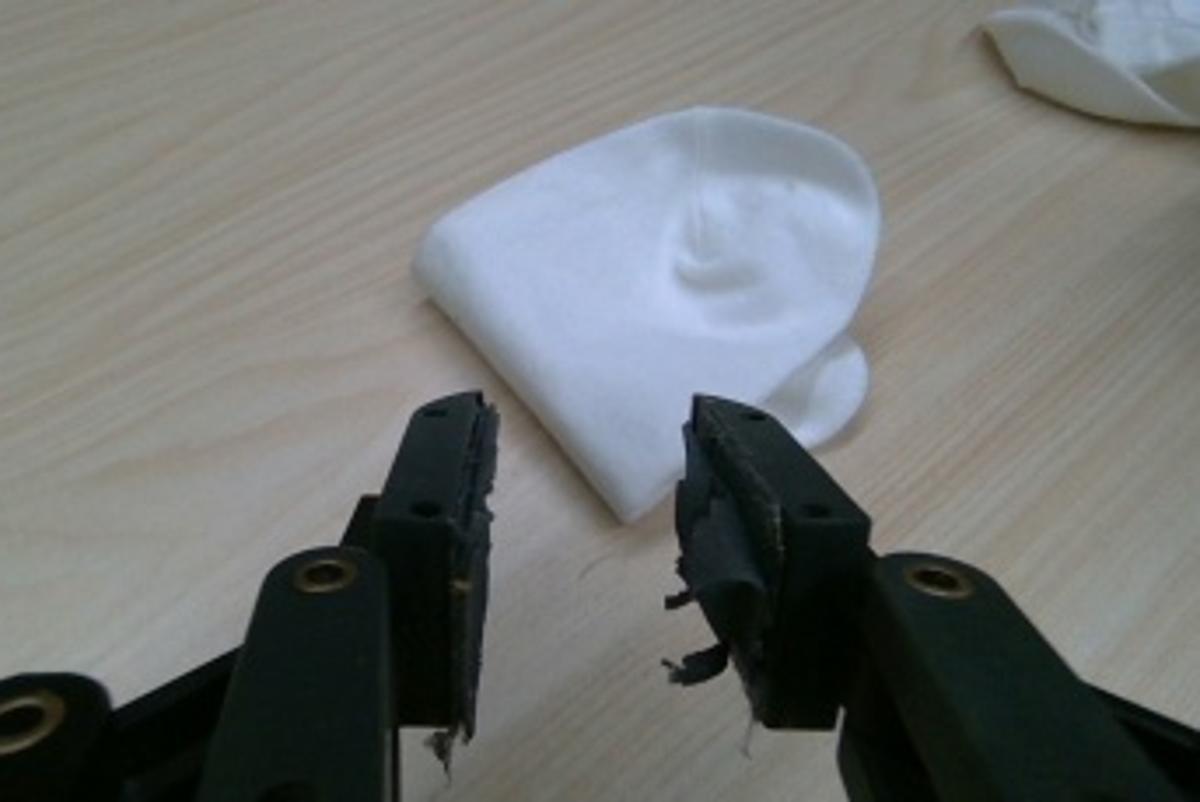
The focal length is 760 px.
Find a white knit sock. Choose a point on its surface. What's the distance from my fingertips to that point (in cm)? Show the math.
Where the fingertips would meet: pixel (589, 471), depth ≈ 11.4 cm
White knit sock: pixel (645, 274), depth ≈ 17.9 cm
Forward = object depth - fingertip depth = 17.9 - 11.4 = 6.5 cm
Right of the fingertips ≈ 1.9 cm
Down from the fingertips ≈ -4.2 cm
Straight-line distance = √(forward² + right² + down²) = √(6.5² + 1.9² + (-4.2)²) = 8.0 cm
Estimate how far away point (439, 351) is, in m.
0.18
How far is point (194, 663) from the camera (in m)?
0.14
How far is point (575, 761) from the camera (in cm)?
13.2
